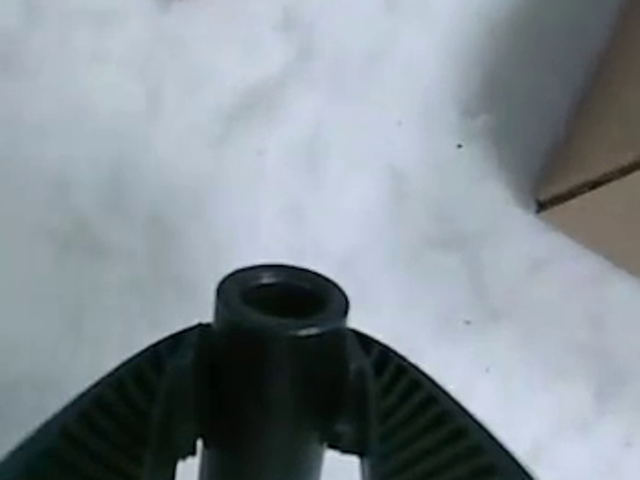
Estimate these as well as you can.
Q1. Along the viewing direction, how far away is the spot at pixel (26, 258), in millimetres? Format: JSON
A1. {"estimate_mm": 164}

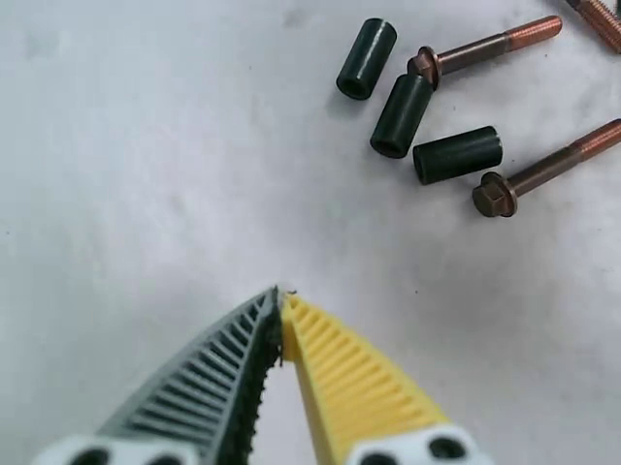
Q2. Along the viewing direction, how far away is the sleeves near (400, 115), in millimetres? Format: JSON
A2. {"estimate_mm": 179}

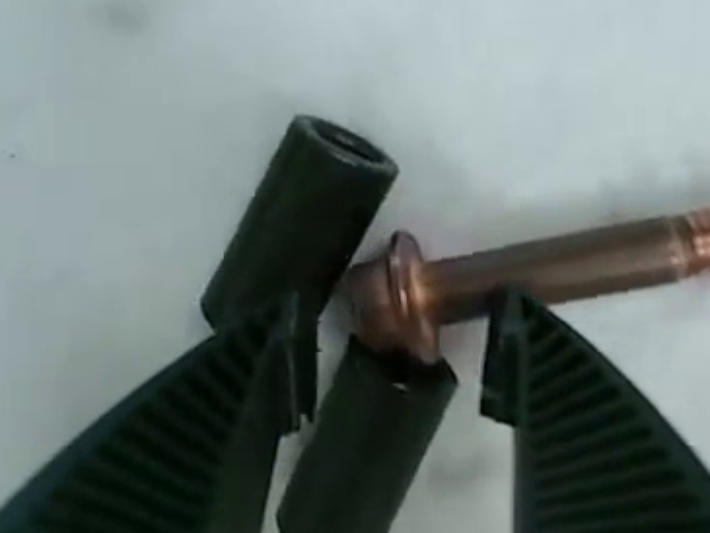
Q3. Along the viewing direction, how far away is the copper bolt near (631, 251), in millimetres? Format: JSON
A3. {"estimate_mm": 130}

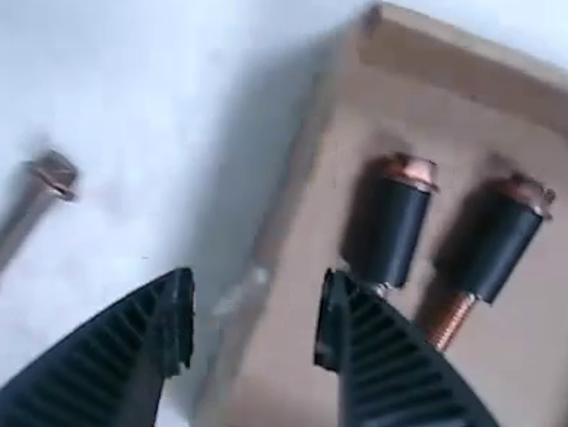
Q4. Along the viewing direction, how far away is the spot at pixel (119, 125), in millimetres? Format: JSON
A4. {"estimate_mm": 214}

